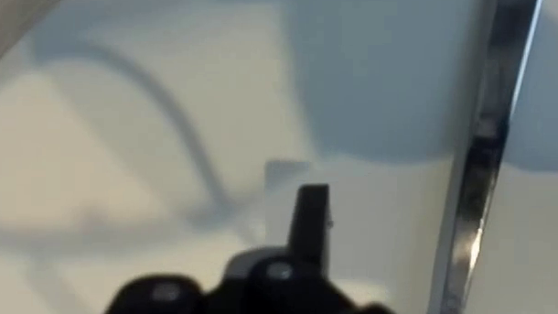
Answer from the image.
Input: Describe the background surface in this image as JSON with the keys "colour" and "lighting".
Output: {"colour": "pale off-white", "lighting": "lit unevenly, with bluish-grey shadows"}
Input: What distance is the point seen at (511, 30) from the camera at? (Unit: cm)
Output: 16.9 cm
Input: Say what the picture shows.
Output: A blurry close-up shows dark gripper parts at the bottom in front of a pale surface with bluish shadows, and a shiny metallic strip on the right.
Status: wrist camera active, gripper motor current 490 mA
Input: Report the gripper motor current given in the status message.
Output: 490 mA
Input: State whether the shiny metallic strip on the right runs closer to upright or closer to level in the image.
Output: It runs closer to upright, with a slight slant.
